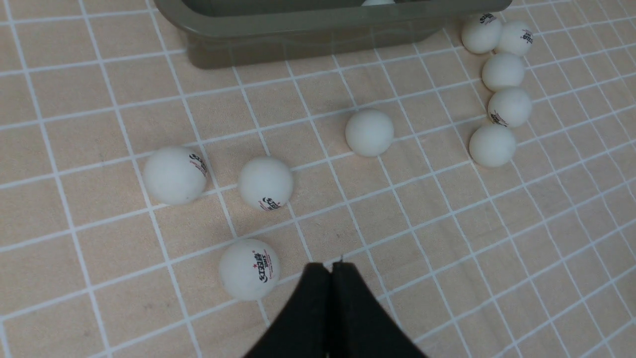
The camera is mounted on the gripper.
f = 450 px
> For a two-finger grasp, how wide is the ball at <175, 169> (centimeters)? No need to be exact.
Approximately 4 cm.
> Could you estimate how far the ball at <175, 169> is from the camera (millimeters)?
It's about 289 mm away.
